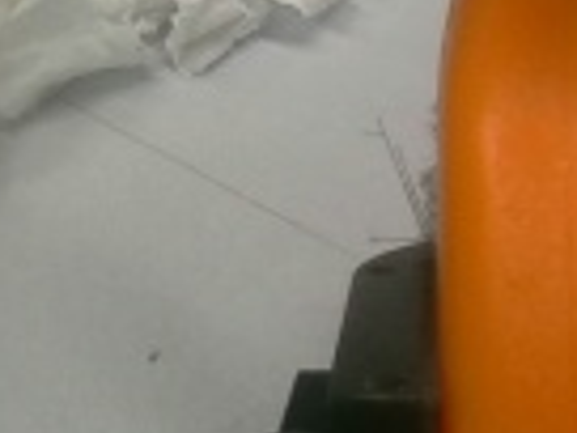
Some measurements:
Find the real distance, not the image one, between the surface at (x=557, y=125) and the surface at (x=184, y=278).
Answer:
I get 16.3 cm.
Check whether the distance from the camera to the surface at (x=439, y=324) is below 6 cm. (Y/N)
Answer:
N
Depth reading at the surface at (x=515, y=379)?
Answer:
Estimated at 7.7 cm.
Along the viewing direction, how far away is the surface at (x=184, y=278)?
Answer:
23.8 cm.
whether the surface at (x=536, y=78) is farther from the viewer than the surface at (x=82, y=154)
(Y/N)
Answer:
N
need distance the surface at (x=515, y=379) to the surface at (x=82, y=154)
Answer:
The distance is about 21.7 cm.
